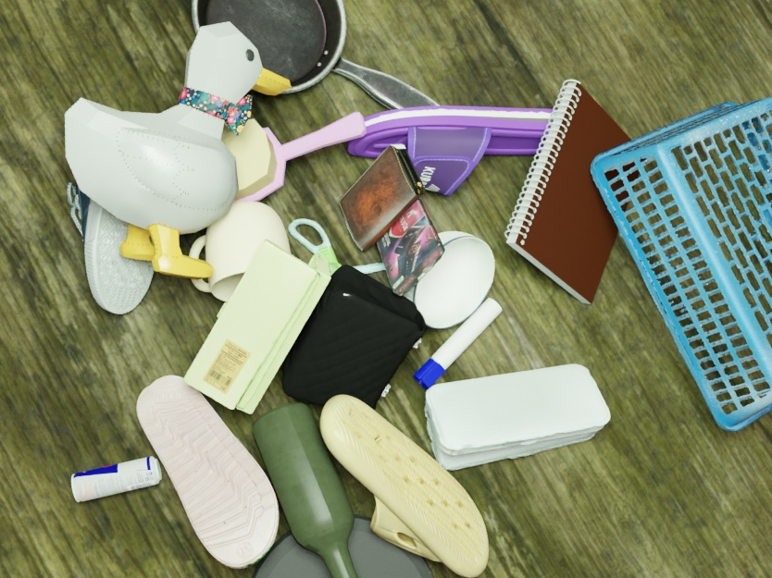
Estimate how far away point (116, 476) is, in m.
0.939
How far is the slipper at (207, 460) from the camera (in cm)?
95.3
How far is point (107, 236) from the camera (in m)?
0.930
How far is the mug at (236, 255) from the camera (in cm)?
97.7
